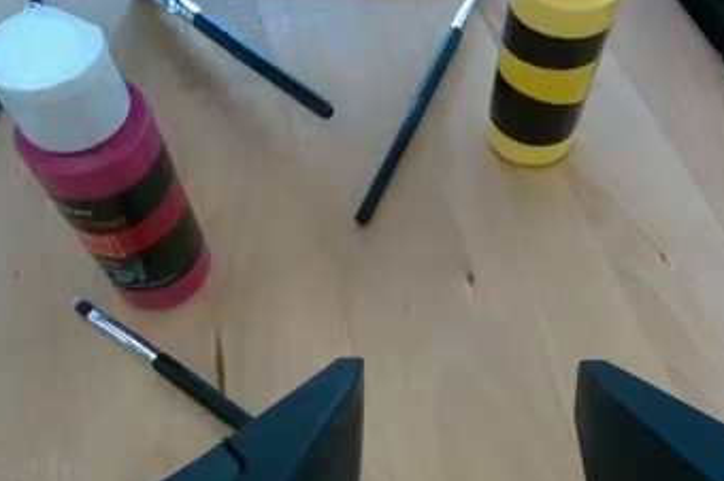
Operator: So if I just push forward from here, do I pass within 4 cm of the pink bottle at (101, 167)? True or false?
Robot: false
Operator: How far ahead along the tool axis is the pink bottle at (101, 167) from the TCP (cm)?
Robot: Measured along the approach axis, the fingertips are short of the pink bottle at (101, 167) by 7.0 cm.
